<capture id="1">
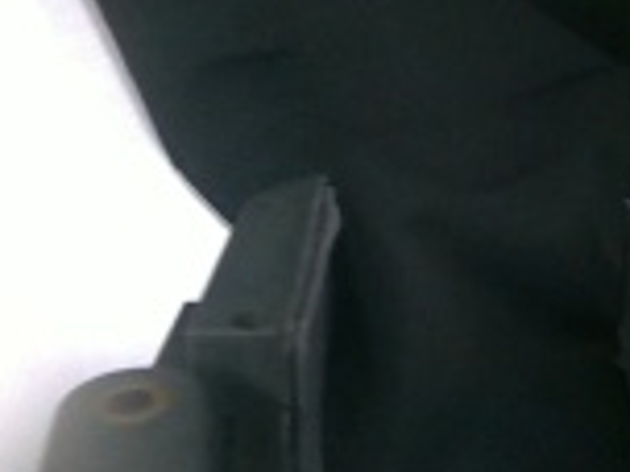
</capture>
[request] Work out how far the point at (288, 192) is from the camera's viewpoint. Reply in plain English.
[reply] In camera coordinates, the point at (288, 192) has a depth of 9.4 cm.
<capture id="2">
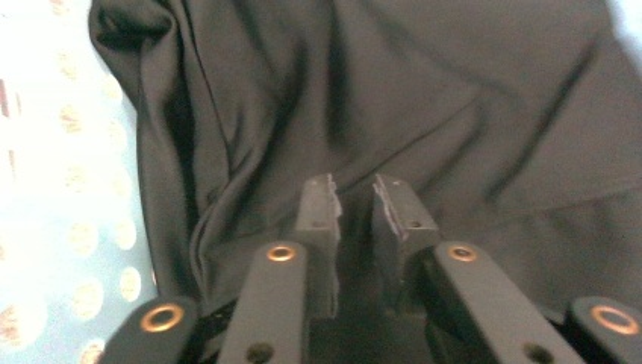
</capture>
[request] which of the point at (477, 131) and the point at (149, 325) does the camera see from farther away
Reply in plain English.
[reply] Checking the point at (477, 131) against the point at (149, 325), the farther from the camera turns out to be the point at (477, 131).
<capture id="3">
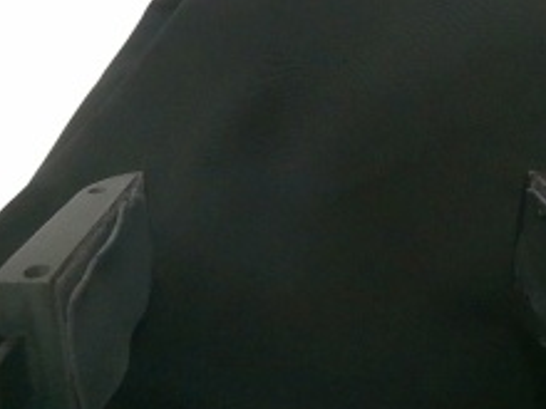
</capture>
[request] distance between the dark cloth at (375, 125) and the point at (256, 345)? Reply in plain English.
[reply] Measured in 3D, the distance from the dark cloth at (375, 125) to the point at (256, 345) is 7.1 cm.
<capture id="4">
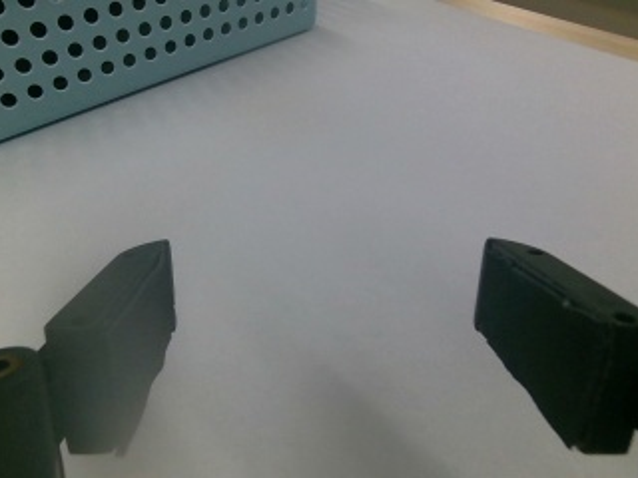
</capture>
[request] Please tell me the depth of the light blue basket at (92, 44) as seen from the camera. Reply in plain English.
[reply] The camera's distance to the light blue basket at (92, 44) comes out to 24.5 cm.
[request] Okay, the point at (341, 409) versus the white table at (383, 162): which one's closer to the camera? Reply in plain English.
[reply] Of the point at (341, 409) and the white table at (383, 162), the camera is closer to the point at (341, 409).
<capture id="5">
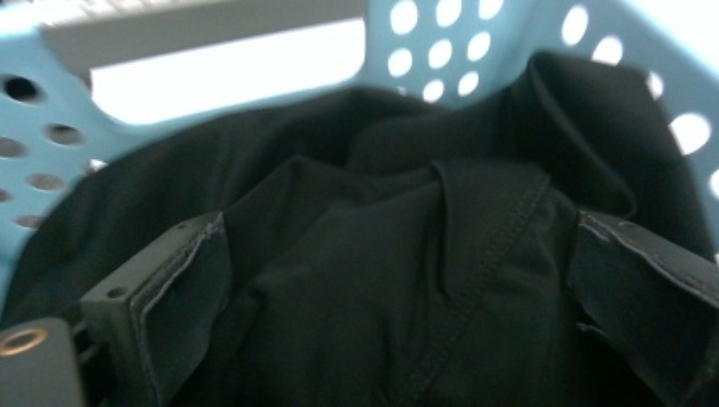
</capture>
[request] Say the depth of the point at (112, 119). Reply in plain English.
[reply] Along the camera's viewing axis, the point at (112, 119) is 10.5 cm out.
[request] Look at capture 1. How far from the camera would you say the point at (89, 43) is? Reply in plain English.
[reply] The estimated depth of the point at (89, 43) from the camera is 14.0 cm.
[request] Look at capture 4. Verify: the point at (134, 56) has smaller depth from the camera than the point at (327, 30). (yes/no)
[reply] yes
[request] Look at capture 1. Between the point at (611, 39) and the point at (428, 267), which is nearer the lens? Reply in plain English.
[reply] Depth-wise, of the point at (428, 267) and the point at (611, 39), the nearer is the point at (428, 267).
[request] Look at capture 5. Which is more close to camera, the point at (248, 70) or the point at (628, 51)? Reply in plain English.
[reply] Depth-wise, of the point at (248, 70) and the point at (628, 51), the nearer is the point at (628, 51).
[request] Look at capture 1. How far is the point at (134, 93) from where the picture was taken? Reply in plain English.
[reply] Relative to the camera, the point at (134, 93) sits at a depth of 12.7 cm.
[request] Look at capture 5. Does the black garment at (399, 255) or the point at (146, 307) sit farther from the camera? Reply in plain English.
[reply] Depth comparison of the black garment at (399, 255) and the point at (146, 307): the farther is the black garment at (399, 255).
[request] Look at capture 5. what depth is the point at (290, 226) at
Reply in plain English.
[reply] The distance from the camera to the point at (290, 226) is 10.5 cm.
